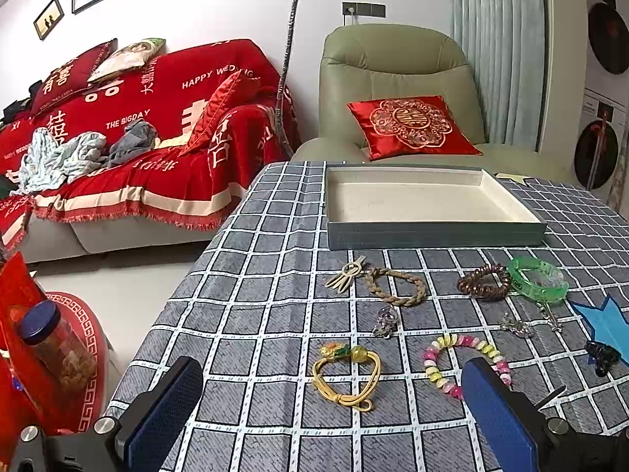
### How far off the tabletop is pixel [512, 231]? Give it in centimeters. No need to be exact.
2 cm

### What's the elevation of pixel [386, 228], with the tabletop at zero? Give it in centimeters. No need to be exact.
3 cm

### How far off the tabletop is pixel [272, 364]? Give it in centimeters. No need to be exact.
0 cm

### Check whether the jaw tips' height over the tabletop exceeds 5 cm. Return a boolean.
true

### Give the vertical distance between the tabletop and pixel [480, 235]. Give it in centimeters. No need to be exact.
2 cm

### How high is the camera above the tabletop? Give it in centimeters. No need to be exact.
19 cm

